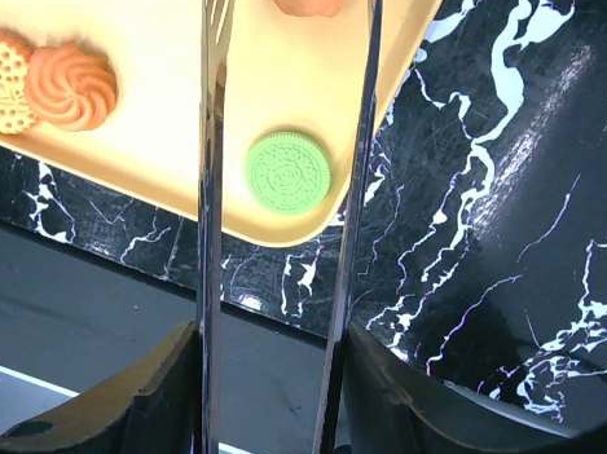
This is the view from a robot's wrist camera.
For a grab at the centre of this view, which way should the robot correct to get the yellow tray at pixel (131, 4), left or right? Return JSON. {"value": "left"}
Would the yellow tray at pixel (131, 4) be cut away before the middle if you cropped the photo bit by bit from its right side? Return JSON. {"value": "no"}
